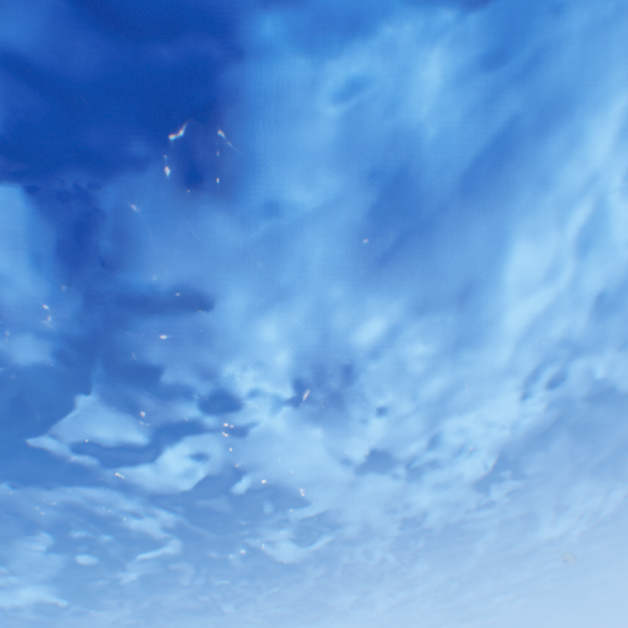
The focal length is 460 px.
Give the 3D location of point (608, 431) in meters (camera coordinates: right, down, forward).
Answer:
(10.90, 4.48, 17.99)

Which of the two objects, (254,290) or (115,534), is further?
(115,534)

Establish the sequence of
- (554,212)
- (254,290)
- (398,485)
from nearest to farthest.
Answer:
(254,290), (554,212), (398,485)

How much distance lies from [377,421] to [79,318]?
344 inches

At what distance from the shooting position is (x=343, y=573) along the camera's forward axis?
22708 mm

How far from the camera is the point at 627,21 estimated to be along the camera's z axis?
7.77m

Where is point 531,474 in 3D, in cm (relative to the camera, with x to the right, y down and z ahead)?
(880, 665, 1925)

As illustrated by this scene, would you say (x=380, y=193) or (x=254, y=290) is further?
(x=254, y=290)

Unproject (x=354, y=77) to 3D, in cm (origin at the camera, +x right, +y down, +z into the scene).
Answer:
(55, -341, 718)

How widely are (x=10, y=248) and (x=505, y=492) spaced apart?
2015 cm

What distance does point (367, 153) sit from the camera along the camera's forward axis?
26.3 feet

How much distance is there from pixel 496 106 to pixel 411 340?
5297 mm

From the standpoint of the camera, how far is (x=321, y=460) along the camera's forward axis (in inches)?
570

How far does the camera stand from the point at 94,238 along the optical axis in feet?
25.2

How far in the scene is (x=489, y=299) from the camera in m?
11.3

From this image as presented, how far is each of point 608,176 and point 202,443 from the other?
11.0 m

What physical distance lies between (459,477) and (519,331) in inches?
314

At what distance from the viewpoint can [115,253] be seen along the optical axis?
7941 mm

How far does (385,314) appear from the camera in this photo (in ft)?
35.1

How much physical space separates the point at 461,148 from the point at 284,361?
5.65 m

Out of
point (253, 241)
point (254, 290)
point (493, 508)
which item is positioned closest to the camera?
point (253, 241)

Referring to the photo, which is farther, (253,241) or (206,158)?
(253,241)

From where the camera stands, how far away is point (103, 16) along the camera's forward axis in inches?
231
